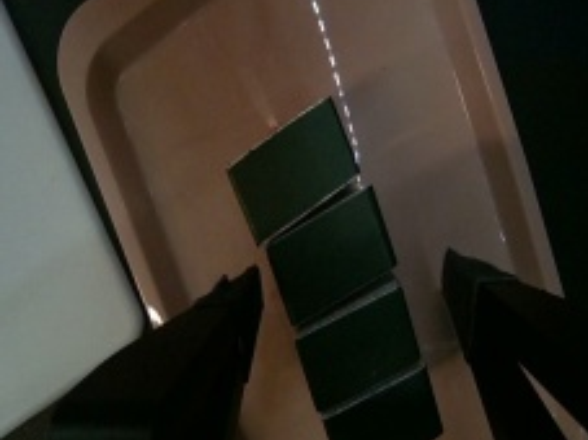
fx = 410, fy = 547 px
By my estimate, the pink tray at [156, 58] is 161 mm from the camera.
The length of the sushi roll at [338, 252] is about 35 mm.
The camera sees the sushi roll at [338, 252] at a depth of 126 mm.
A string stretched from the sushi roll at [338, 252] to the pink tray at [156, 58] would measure 98 mm.
